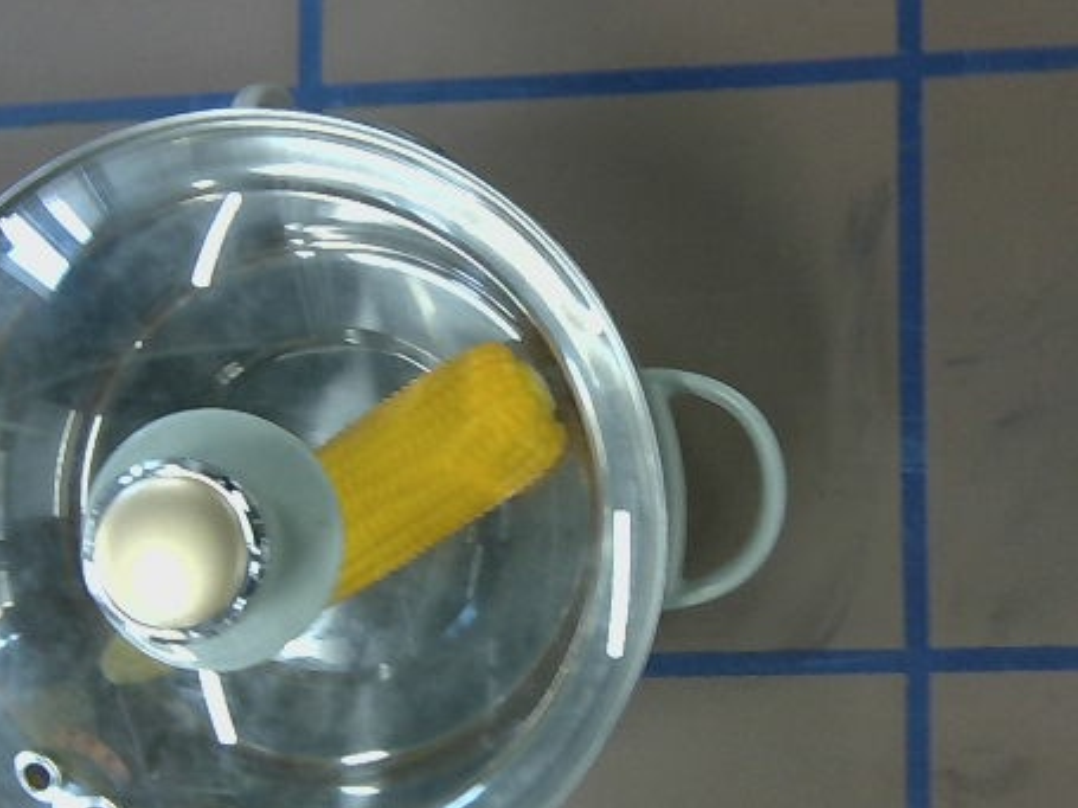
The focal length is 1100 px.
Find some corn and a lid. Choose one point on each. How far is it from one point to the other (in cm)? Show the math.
Corn: at (467, 437), depth ~ 35.1 cm
Lid: at (268, 266), depth ~ 38.7 cm
Gap in the image plane ~ 9.5 cm
Depth gap = 38.7 - 35.1 = 3.6 cm
Straight-line distance = sqrt(gap in the image plane**2 + depth gap**2) = sqrt(9.5**2 + 3.6**2) = 10.2 cm
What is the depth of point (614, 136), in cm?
44.2
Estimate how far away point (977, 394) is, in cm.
43.4
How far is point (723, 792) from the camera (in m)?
0.44
